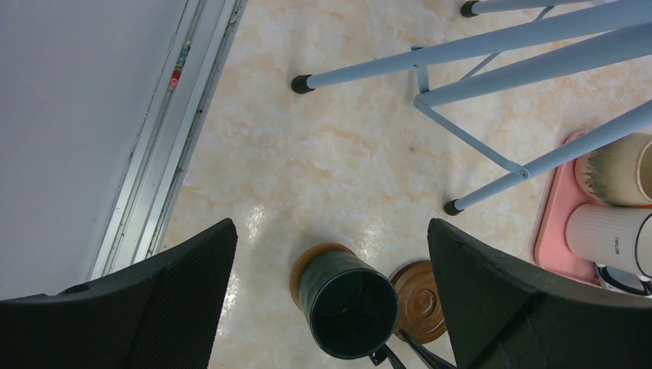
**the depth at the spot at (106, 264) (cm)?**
34.8 cm

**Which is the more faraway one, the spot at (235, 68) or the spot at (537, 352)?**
the spot at (235, 68)

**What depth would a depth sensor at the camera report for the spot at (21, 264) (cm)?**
31.7 cm

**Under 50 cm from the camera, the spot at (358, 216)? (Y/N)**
Y

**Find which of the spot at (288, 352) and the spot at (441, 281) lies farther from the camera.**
the spot at (288, 352)

